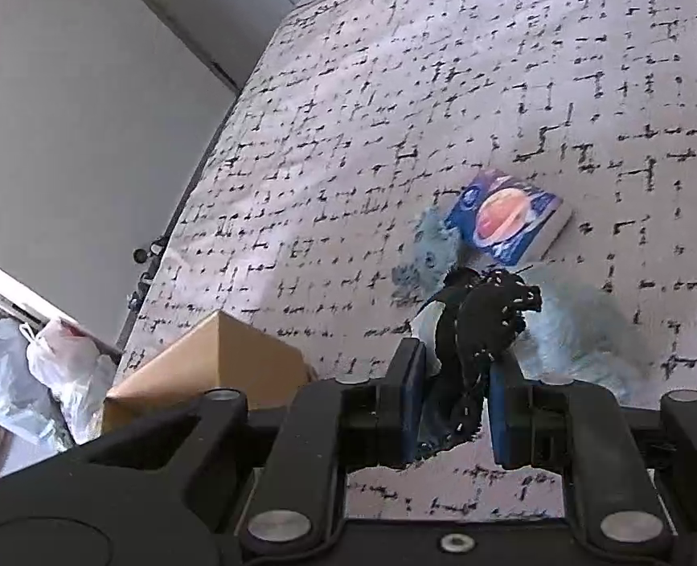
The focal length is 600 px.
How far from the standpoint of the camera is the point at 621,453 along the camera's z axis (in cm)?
7.1

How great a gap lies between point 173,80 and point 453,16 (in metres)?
1.38

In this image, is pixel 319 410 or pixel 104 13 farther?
pixel 104 13

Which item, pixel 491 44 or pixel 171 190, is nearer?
pixel 491 44

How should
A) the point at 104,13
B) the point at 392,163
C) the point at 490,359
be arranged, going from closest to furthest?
1. the point at 490,359
2. the point at 392,163
3. the point at 104,13

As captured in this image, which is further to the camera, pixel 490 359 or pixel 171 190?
pixel 171 190

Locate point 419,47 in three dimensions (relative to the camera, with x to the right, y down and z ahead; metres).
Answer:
(0.069, -0.242, 0.583)

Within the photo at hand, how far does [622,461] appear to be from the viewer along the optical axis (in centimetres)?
6.9

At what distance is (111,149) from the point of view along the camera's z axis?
1586 millimetres

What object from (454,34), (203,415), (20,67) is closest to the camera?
(203,415)

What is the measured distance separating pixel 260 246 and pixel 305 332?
137mm

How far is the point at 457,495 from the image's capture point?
30.8cm

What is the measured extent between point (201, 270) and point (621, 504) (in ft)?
1.96

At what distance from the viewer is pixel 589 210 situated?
0.34m

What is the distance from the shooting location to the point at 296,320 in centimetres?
48.7

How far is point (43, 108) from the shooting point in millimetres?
1422

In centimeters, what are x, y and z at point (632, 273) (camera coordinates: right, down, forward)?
(15.2, -0.3, 29.9)

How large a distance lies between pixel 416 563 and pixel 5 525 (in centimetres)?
4.6

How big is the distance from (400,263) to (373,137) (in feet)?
0.56

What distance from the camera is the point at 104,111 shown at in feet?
5.14

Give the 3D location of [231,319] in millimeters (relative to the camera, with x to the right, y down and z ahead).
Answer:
(-77, 25, 390)

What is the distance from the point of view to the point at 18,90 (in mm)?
1363

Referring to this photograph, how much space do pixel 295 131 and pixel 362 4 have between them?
19.6 centimetres
